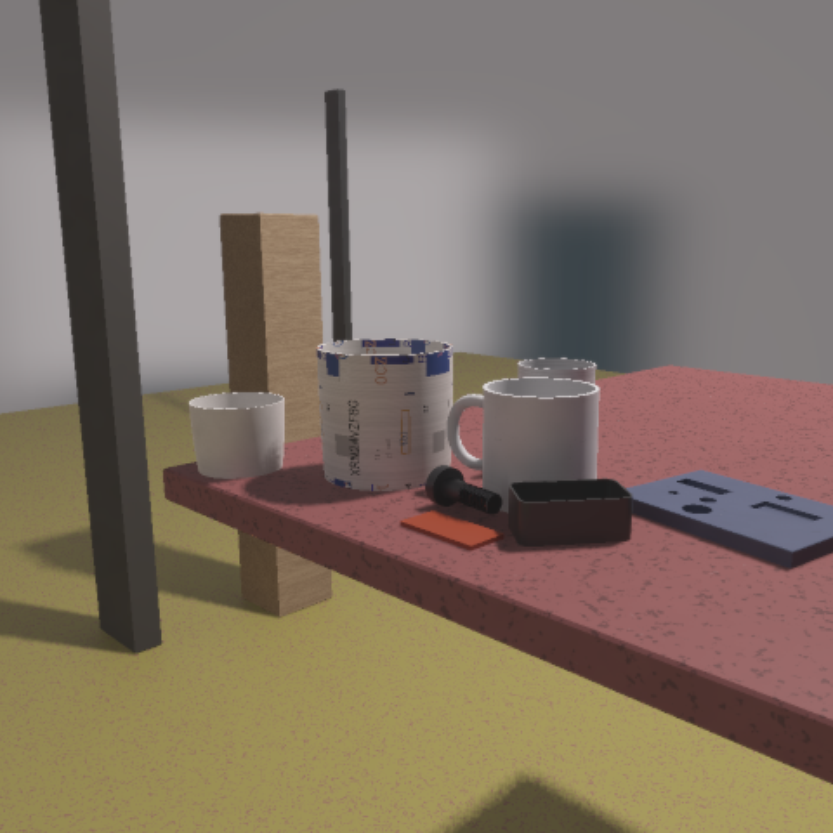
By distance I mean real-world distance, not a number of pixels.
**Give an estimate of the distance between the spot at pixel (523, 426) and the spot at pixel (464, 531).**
9.0 centimetres

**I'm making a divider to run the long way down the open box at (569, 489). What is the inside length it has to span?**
7.6 centimetres

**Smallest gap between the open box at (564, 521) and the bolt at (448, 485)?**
0.8 centimetres

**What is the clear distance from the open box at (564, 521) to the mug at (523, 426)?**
1.2 centimetres

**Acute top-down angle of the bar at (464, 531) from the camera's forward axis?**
42 deg

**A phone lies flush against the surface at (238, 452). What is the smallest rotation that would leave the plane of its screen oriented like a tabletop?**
85 deg

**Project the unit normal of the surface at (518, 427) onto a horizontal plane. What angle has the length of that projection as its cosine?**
0 deg

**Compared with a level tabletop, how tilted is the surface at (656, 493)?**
0 deg

